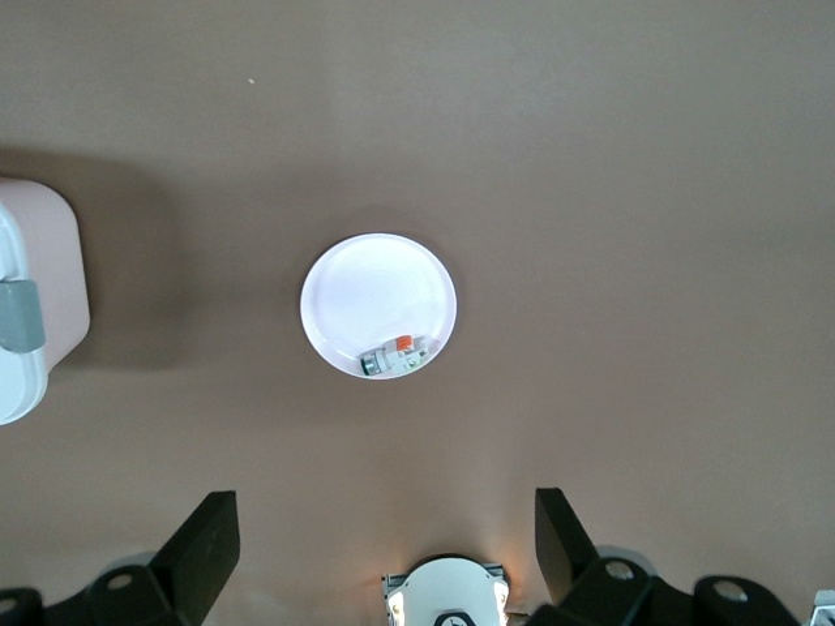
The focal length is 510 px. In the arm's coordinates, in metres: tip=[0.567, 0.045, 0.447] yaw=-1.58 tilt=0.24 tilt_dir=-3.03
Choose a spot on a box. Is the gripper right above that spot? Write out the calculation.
Box: pixel (34, 300)
Going straight down, the gripper lands at: (395, 232)
Gap right in the picture ≈ -0.321 m
Gap up in the picture ≈ -0.026 m
Picture right, in the arm's axes = (cos(yaw), sin(yaw)) = (cos(-1.58), sin(-1.58)) = (-0.009, -1.000)
Picture up, in the arm's axes = (-sin(yaw), cos(yaw)) = (1.000, -0.009)
Move = gap right · picture right + gap up · picture up = -0.321 · (-0.009, -1.000) + (-0.026) · (1.000, -0.009) = (-0.023, 0.321) m
Target = tip + move = (0.567, 0.045) + (-0.023, 0.321) = (0.544, 0.366) m
Length of the move = √((-0.023)² + 0.321²) = 0.322 m
Lined up (within 0.02 m)? 0.322 ≥ 0.02, so no
